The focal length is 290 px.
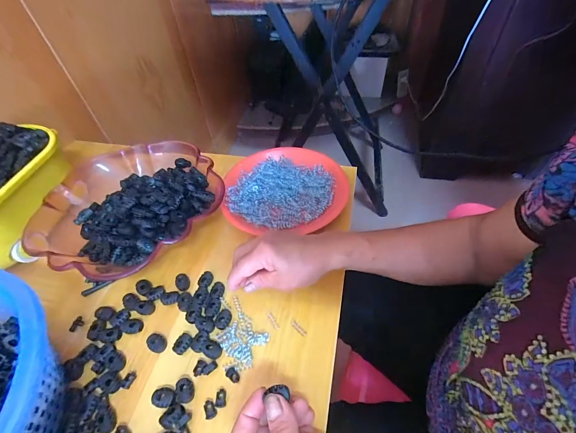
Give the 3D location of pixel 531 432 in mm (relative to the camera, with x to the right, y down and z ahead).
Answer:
(141, 126, 168)

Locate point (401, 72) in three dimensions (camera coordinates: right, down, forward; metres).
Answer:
(0.548, -0.697, 1.401)

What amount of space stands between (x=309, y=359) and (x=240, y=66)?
4.000 ft

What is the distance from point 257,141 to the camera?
154.2 centimetres

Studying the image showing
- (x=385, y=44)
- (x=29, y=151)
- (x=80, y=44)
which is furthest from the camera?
(x=385, y=44)

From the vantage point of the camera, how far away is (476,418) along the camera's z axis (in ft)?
0.67

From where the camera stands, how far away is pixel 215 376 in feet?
0.97

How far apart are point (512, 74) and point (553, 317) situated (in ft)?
3.12

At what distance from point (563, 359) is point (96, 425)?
37.4cm

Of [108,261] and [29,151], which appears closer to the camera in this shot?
[108,261]

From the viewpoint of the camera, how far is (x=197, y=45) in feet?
3.55

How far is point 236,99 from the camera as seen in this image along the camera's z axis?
1367 millimetres

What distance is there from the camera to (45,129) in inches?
17.76

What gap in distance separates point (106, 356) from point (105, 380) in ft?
0.08

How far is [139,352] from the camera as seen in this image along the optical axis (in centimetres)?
32.2

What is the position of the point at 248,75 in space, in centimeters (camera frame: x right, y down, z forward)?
(-17.5, -61.5, 126.6)

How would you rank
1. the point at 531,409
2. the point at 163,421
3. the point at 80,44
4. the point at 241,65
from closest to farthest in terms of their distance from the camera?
1. the point at 531,409
2. the point at 163,421
3. the point at 80,44
4. the point at 241,65

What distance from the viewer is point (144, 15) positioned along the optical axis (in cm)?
93.6

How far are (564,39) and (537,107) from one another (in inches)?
8.12

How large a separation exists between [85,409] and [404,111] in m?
1.60

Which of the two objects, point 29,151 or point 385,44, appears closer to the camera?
point 29,151

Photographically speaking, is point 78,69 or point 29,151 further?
point 78,69

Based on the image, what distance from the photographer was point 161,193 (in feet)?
1.30
